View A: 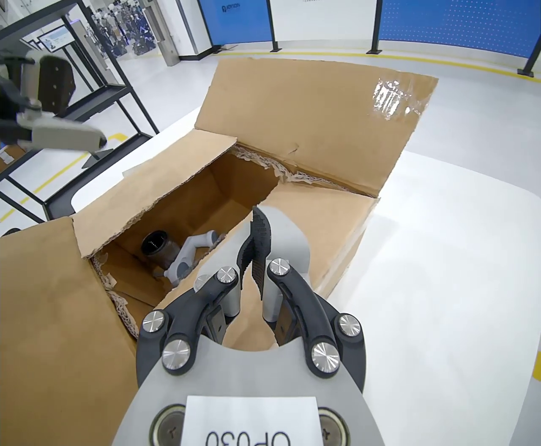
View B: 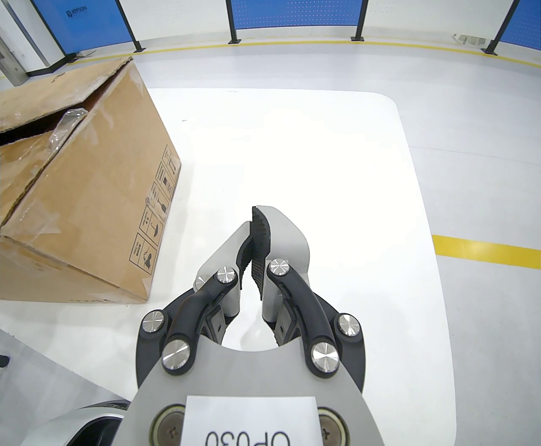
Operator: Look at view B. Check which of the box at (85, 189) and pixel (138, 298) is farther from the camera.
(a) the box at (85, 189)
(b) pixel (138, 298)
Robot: (b)
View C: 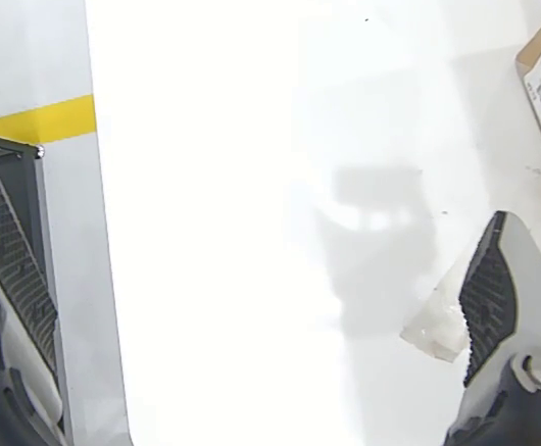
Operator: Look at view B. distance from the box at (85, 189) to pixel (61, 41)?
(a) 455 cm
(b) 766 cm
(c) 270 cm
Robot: (a)
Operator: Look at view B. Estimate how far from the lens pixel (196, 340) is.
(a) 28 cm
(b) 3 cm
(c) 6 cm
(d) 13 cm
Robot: (c)
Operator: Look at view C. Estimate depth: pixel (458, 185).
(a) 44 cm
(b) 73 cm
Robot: (a)
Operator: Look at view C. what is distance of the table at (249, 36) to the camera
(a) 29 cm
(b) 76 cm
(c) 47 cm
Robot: (c)
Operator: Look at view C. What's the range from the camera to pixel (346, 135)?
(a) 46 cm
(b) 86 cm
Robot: (a)
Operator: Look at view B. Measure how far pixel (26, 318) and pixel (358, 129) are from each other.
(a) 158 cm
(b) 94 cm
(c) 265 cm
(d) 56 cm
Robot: (d)
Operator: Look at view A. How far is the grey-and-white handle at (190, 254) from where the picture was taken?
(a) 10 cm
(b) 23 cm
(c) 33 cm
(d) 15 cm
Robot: (c)
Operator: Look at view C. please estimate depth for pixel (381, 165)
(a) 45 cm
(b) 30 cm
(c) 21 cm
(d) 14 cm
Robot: (a)
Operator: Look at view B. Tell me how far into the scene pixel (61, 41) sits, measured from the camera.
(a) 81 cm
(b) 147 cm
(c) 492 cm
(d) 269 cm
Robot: (d)
